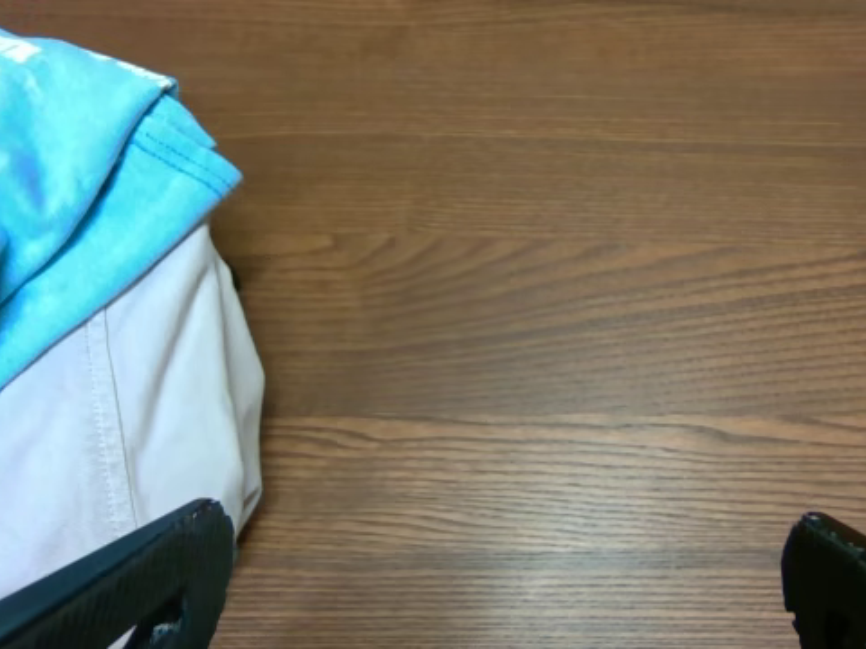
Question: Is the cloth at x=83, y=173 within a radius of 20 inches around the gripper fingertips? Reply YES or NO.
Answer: YES

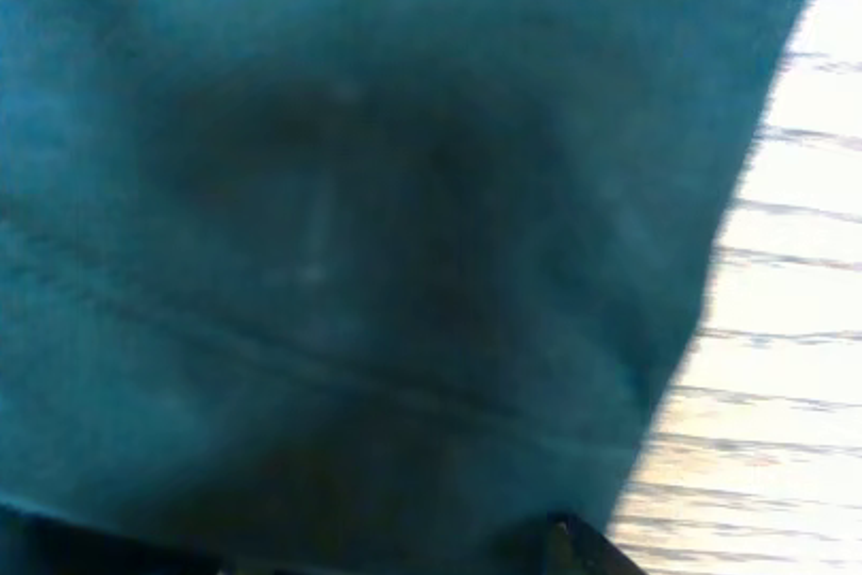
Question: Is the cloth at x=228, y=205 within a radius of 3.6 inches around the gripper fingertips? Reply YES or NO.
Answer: YES

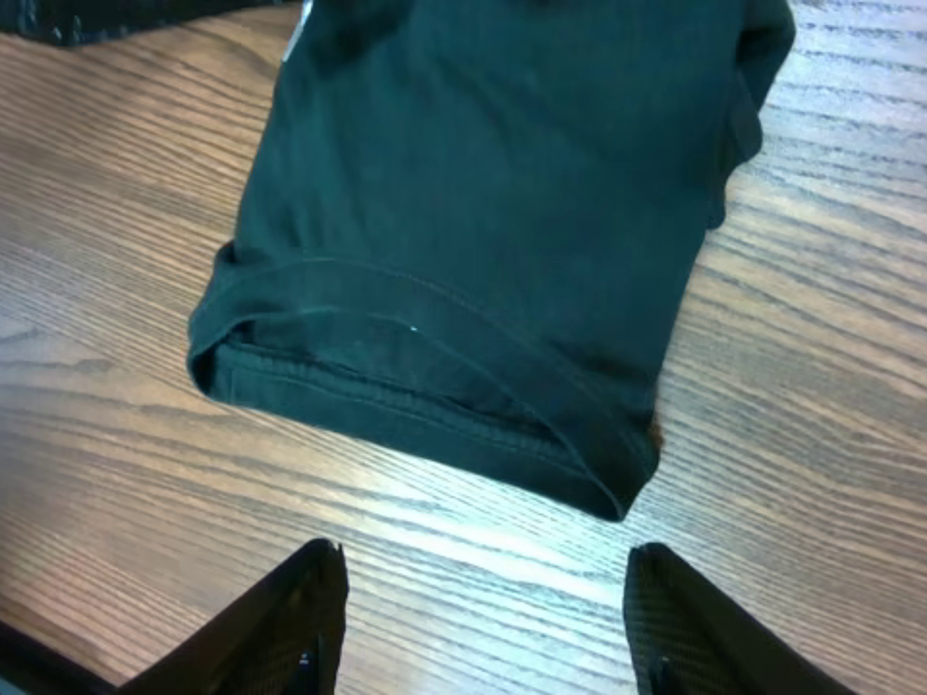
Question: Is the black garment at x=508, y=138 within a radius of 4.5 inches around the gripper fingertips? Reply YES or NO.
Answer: NO

